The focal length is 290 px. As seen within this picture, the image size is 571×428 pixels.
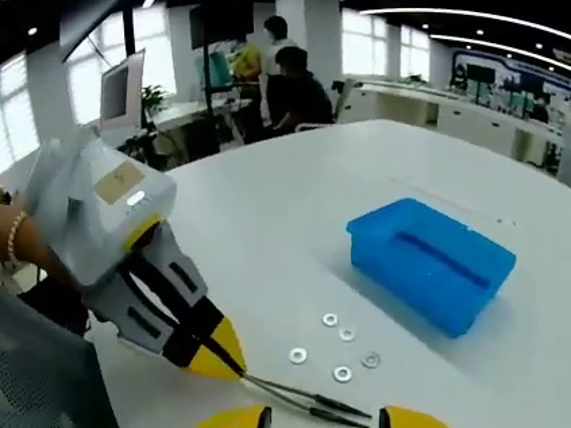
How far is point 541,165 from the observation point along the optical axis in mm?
3000

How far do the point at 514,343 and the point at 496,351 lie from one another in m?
0.030

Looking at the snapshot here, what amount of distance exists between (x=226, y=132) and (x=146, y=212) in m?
2.454

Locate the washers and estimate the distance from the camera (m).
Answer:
(348, 332), 0.241 m

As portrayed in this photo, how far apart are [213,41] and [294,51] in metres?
0.583

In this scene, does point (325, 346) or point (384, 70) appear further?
point (384, 70)

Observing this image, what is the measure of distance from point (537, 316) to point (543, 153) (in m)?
4.488

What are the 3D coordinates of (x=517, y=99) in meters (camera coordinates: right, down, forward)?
(3.813, -2.279, 3.458)

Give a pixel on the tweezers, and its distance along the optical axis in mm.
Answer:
(327, 416), 169 mm

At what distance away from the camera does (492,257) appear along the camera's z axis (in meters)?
0.259

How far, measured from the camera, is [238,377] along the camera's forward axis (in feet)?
0.626

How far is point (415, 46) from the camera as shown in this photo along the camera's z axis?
5.153 meters

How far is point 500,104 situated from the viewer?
377.1 centimetres

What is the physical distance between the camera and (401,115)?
3.248 meters

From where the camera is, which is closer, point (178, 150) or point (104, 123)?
point (104, 123)

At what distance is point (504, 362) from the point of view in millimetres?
180

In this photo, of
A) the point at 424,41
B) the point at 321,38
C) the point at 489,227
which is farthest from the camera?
the point at 424,41

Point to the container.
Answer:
[432, 261]

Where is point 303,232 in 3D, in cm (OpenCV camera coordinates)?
(2.4, 2.6, 39.5)

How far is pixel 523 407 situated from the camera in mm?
136
